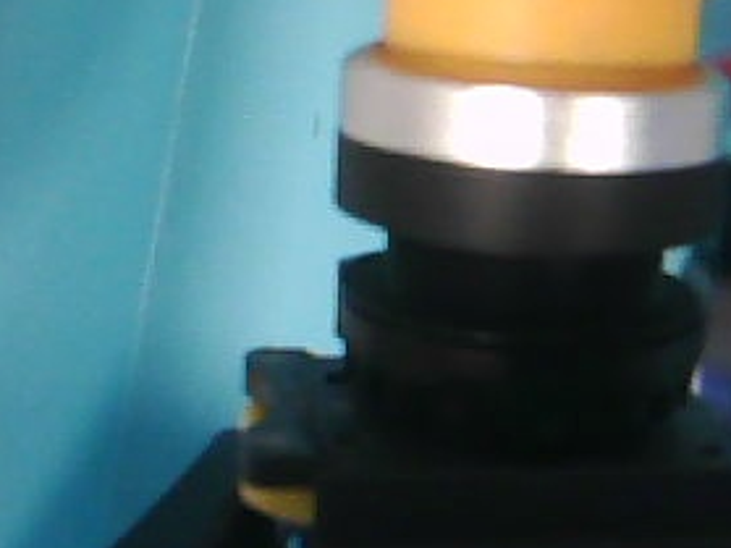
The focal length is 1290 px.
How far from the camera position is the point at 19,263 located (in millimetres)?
209

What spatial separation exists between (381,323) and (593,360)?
0.055ft

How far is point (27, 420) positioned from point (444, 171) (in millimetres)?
148

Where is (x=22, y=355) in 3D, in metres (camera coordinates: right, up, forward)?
(-0.055, -0.013, 0.216)

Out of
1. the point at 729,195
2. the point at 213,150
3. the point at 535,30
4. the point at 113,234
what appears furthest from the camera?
the point at 213,150

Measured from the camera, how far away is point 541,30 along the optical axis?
3.58 inches

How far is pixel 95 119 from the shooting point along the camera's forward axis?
22.9 cm

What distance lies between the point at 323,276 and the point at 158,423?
44 mm

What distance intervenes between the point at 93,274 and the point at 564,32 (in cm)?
16.4

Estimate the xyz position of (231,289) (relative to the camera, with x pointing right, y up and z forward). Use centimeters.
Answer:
(-2.7, -0.3, 26.8)

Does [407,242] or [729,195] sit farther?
[729,195]

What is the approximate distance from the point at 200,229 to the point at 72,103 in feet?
0.185

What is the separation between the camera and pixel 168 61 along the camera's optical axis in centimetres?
26.1

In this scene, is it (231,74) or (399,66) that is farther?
(231,74)

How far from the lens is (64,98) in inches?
8.45

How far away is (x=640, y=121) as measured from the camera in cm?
9.1

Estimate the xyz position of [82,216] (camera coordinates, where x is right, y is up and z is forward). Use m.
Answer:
(-0.049, 0.010, 0.232)

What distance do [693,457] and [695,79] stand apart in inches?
1.13

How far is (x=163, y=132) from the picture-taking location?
0.266m

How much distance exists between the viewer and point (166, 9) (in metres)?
0.256

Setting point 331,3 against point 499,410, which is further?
point 331,3

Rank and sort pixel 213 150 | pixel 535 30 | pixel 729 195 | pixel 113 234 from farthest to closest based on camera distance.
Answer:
pixel 213 150 → pixel 113 234 → pixel 729 195 → pixel 535 30

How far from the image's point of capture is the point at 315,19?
26.6cm
